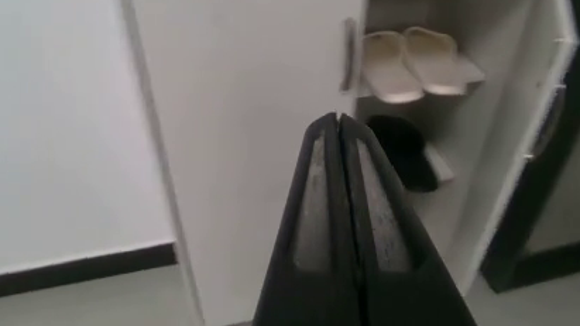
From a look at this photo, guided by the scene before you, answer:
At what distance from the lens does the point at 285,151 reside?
1.859ft

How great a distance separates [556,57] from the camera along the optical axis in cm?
52.5

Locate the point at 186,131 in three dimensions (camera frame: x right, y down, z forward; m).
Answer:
(-0.111, -0.034, 0.503)

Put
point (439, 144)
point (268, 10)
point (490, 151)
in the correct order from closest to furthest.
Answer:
point (268, 10), point (490, 151), point (439, 144)

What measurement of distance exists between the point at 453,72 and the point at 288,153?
0.879ft

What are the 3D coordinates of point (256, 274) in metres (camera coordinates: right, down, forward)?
(-0.052, 0.172, 0.720)

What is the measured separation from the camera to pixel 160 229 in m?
0.971

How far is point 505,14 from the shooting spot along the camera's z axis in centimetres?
59.2

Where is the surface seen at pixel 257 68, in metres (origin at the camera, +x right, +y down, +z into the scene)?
(-0.033, -0.099, 0.479)

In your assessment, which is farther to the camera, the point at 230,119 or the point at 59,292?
the point at 59,292

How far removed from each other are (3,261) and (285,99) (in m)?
0.747

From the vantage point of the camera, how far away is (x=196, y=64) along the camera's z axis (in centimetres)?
45.5

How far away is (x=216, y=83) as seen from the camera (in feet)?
1.565

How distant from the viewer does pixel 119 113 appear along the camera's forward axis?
776 millimetres

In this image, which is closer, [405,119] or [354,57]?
[354,57]

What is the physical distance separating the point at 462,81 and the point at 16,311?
95.2 cm

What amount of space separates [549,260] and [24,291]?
44.06 inches

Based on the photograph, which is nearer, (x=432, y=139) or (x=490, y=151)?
(x=490, y=151)

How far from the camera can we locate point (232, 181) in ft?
1.876

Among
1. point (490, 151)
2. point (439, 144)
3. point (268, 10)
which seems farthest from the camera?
point (439, 144)

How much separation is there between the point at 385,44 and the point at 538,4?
0.657 feet

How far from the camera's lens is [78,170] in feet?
2.725

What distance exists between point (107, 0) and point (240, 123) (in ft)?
0.989
